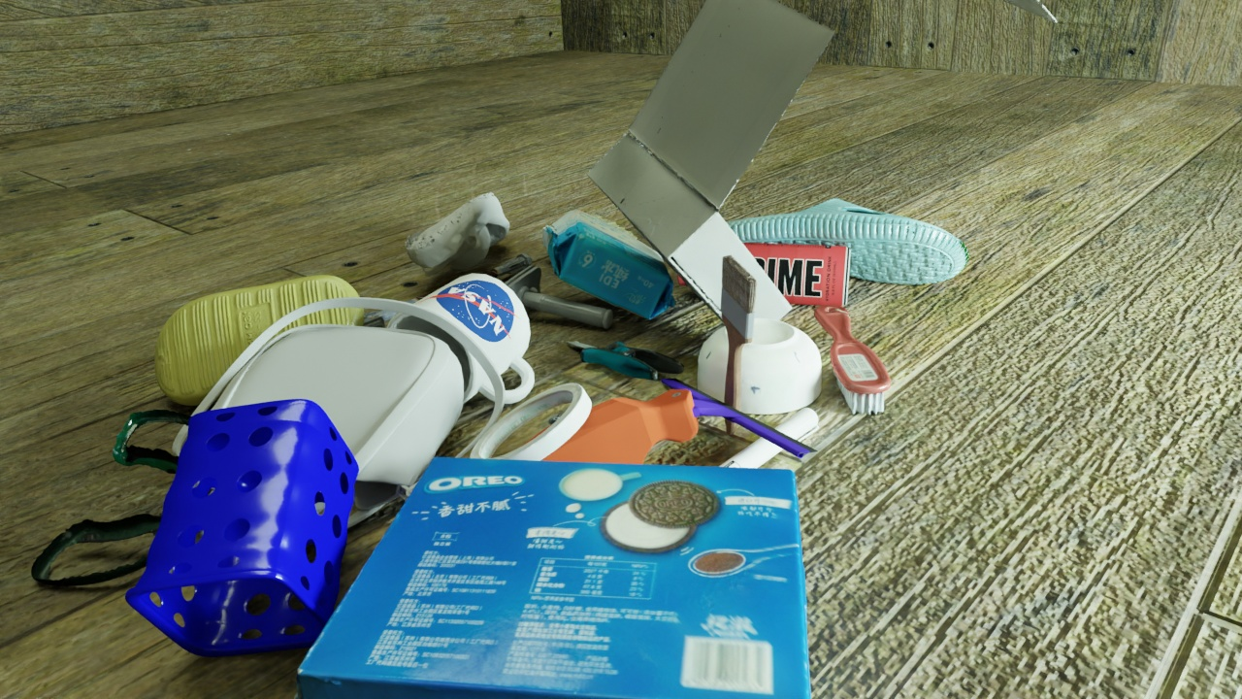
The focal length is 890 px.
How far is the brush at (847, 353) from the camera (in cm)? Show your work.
Edges: (833, 306), (877, 413)
Physical size parallel to the image plane ≈ 10.0 cm
Size in pixels = √((877 − 833)² + (413 − 306)²) = 116 px
Depth = focal length × physical size / size in pixels = 890 × 10.0 / 116 = 76.7 cm
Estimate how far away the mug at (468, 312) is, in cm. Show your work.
Edges: (424, 296), (527, 396)
Physical size parallel to the image plane ≈ 12.3 cm
Size in pixels = √((527 − 424)² + (396 − 296)²) = 144 px
Depth = focal length × physical size / size in pixels = 890 × 12.3 / 144 = 76.0 cm
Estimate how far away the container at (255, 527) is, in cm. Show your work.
Edges: (240, 405), (240, 654)
Physical size parallel to the image plane ≈ 13.9 cm
Size in pixels = 654 − 405 = 249 px
Depth = focal length × physical size / size in pixels = 890 × 13.9 / 249 = 49.7 cm
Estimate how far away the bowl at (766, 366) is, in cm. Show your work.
Edges: (697, 366), (821, 366)
Physical size parallel to the image plane ≈ 10.5 cm
Size in pixels = 821 − 697 = 124 px
Depth = focal length × physical size / size in pixels = 890 × 10.5 / 124 = 75.4 cm
